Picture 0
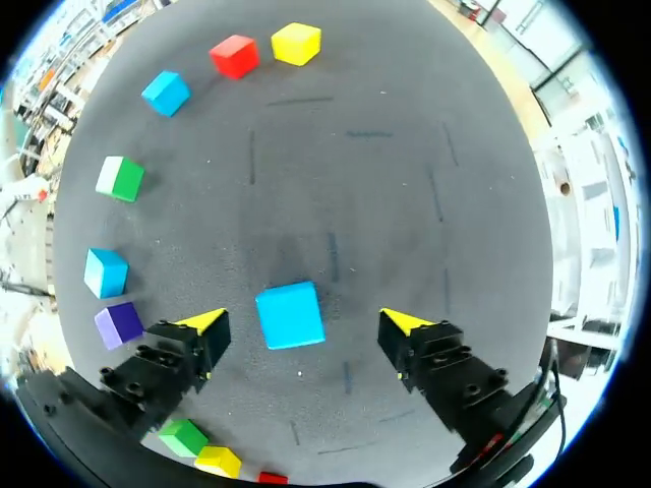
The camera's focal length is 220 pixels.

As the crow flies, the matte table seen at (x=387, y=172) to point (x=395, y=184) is 1.0 centimetres.
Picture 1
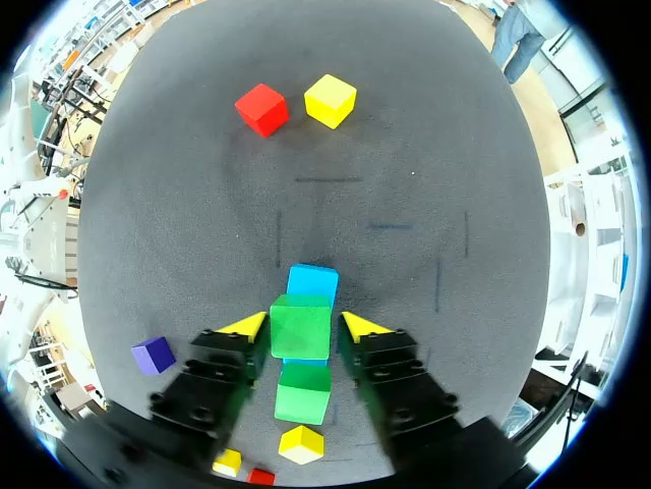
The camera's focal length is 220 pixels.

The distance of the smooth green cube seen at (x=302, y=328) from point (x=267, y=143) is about 14.6 centimetres.
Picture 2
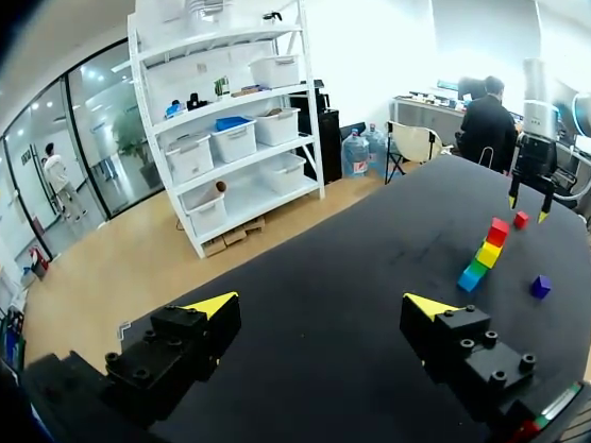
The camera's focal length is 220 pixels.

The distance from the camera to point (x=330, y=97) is 199.5 centimetres.
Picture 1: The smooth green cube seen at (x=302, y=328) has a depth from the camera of 9.5 centimetres.
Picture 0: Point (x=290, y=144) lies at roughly 13.9 centimetres from the camera.
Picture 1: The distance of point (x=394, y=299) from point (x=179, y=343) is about 19.7 centimetres.
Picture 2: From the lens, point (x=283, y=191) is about 169.0 centimetres away.
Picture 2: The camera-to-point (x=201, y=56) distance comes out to 124.0 centimetres.
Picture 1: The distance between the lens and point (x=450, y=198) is 15.7 centimetres.
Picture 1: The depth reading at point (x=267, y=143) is 16.7 centimetres.
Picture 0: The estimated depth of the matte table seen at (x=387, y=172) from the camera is 13.8 centimetres.
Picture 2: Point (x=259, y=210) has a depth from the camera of 160.7 centimetres.
